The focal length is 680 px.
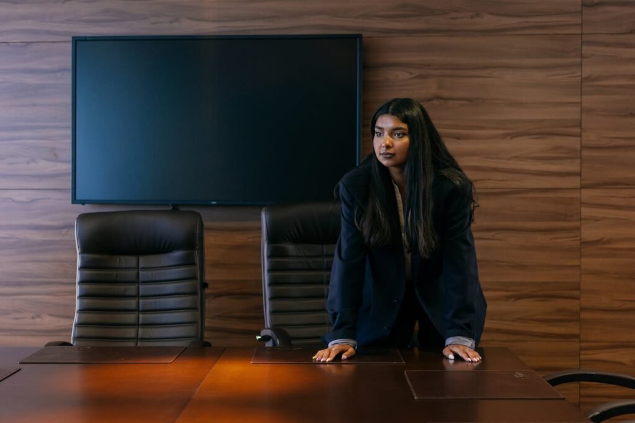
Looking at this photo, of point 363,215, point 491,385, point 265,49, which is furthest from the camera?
point 265,49

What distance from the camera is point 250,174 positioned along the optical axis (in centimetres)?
380

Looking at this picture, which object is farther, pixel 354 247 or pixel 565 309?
pixel 565 309

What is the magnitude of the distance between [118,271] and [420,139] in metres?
1.63

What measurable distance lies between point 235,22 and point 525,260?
2.12 meters

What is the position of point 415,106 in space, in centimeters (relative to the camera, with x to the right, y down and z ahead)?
(35, -38, 244)

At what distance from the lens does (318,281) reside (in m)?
3.34

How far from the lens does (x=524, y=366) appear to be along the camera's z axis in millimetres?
2186

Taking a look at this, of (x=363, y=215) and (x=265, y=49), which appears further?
(x=265, y=49)

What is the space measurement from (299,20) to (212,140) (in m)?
0.84

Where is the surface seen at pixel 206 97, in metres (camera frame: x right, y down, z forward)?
(-0.62, -0.64, 3.80)

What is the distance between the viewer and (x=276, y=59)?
3.78 m

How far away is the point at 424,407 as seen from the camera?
5.72ft

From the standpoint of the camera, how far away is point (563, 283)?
386cm

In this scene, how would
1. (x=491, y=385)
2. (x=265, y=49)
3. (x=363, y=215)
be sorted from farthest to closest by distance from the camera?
(x=265, y=49), (x=363, y=215), (x=491, y=385)

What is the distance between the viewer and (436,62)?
3.81 meters

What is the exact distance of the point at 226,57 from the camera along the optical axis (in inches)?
149

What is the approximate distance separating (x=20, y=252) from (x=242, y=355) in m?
2.15

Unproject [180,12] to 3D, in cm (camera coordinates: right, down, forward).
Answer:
(-78, -113, 385)

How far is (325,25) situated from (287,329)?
1713 millimetres

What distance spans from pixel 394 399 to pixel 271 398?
331 mm

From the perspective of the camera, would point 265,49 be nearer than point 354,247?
No

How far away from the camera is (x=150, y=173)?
12.5 ft
